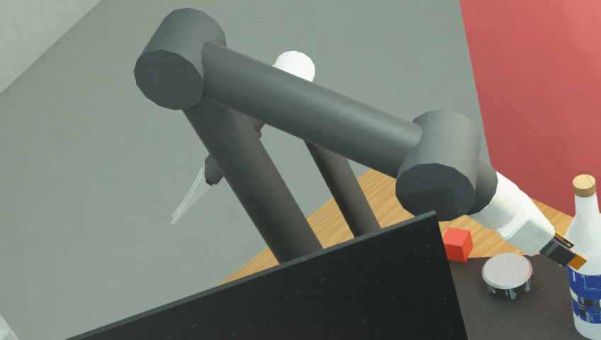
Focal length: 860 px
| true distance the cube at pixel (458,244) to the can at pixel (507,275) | 0.4ft |
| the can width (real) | 0.3ft |
